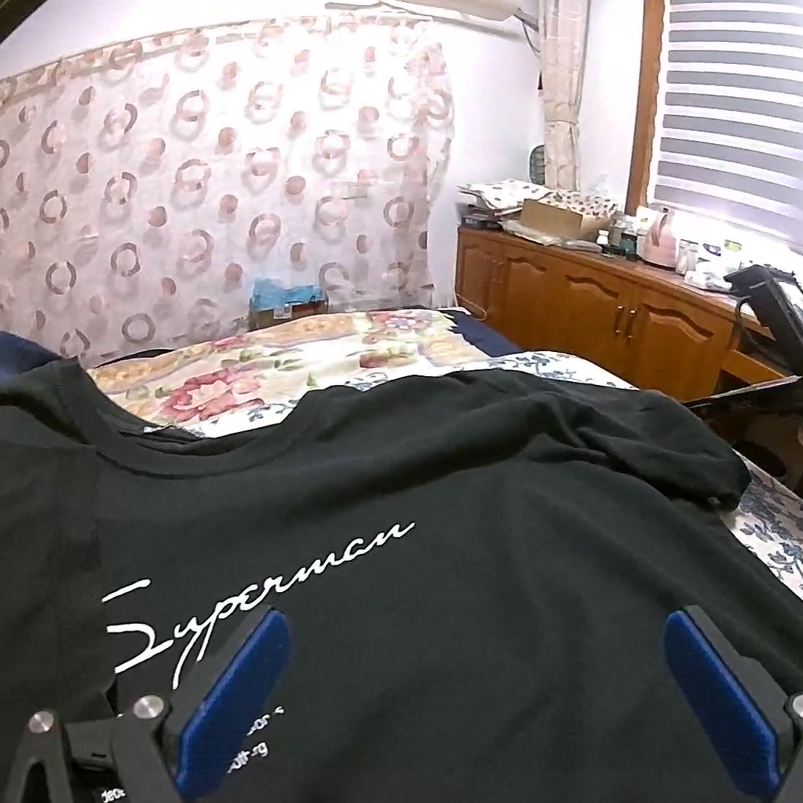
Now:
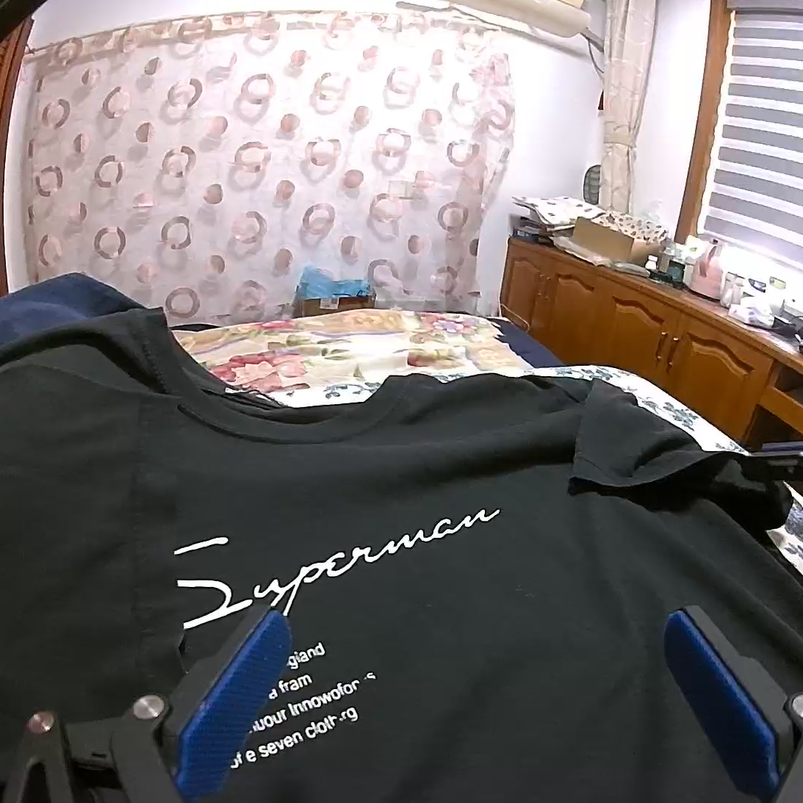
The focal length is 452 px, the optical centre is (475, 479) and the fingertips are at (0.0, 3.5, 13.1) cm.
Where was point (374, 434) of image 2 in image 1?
[289, 456]
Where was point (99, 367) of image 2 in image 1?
[22, 427]
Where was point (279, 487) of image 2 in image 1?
[193, 524]
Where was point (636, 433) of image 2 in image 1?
[564, 423]
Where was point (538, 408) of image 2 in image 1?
[459, 407]
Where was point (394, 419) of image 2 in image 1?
[309, 437]
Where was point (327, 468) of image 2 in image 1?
[239, 499]
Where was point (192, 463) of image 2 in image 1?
[109, 510]
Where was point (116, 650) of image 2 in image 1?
[56, 700]
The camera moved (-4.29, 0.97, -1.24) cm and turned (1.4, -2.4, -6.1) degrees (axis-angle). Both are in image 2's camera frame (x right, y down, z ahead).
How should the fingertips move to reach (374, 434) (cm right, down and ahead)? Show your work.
Same point in image 1: (289, 456)
Lens distortion: too large to triangulate
Estimated depth ≈ 30.0 cm
Right of the camera ≈ -6.9 cm
Down from the camera ≈ -3.0 cm
Offset = (right, down, depth) - fingertips = (-6.9, -3.0, 30.0) - (0.0, 3.5, 13.1) = (-6.9, -6.5, 16.9) cm
Would closing now pinch that exact spot? no
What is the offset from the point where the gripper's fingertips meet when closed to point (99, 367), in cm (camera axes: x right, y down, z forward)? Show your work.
Same point in image 1: (22, 427)
Lens distortion: too large to triangulate
Estimated depth ≈ 19.7 cm
Right of the camera ≈ -22.9 cm
Down from the camera ≈ -6.8 cm
Offset = (right, down, depth) - fingertips = (-22.9, -6.8, 19.7) - (0.0, 3.5, 13.1) = (-22.9, -10.3, 6.6) cm
Would closing now pinch that exact spot? no
